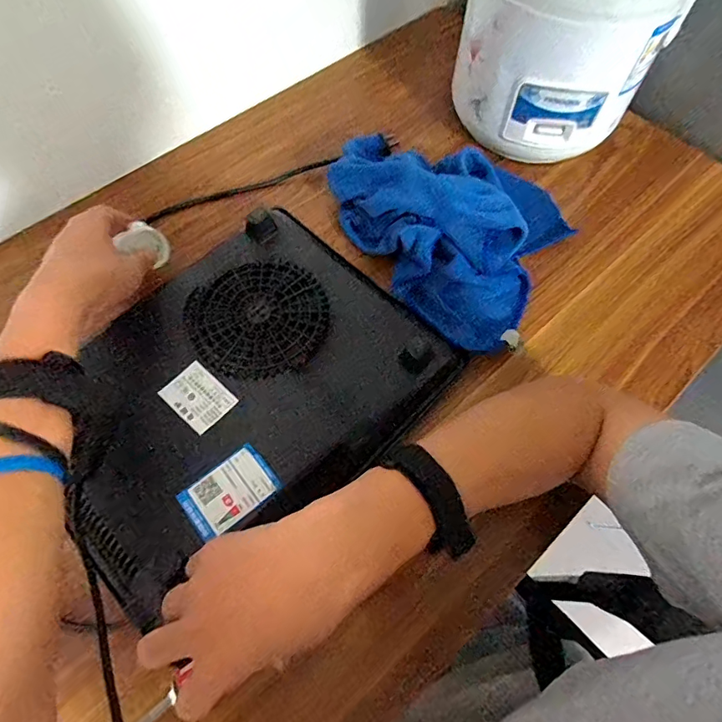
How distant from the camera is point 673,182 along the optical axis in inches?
25.85

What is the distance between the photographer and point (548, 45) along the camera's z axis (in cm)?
45.3

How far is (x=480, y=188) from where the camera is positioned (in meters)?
0.47

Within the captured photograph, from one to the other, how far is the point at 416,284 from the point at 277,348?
158mm

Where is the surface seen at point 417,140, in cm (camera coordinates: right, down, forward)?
(7.0, -27.4, 58.7)

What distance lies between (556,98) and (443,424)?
362 millimetres

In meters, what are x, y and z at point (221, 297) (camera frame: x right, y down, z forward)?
(-0.127, -0.058, 0.431)

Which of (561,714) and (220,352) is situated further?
(220,352)

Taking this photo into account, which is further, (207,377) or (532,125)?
(532,125)

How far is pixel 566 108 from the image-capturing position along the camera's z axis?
498mm

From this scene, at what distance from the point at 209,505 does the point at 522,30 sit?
0.51 m

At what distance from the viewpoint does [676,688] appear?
25.5cm

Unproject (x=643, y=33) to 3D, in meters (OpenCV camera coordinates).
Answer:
(0.267, -0.309, 0.447)

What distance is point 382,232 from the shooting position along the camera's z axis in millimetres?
480

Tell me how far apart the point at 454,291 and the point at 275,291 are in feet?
0.58

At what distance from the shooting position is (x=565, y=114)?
19.89 inches

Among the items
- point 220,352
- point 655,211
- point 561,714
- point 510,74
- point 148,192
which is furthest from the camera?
point 655,211

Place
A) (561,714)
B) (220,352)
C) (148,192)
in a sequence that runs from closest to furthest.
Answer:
1. (561,714)
2. (220,352)
3. (148,192)

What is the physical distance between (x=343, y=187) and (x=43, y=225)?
0.33m

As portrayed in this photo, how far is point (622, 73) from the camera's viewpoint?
476mm

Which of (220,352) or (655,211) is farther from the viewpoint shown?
(655,211)

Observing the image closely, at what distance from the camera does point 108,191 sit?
553 millimetres

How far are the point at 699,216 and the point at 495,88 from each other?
361 millimetres
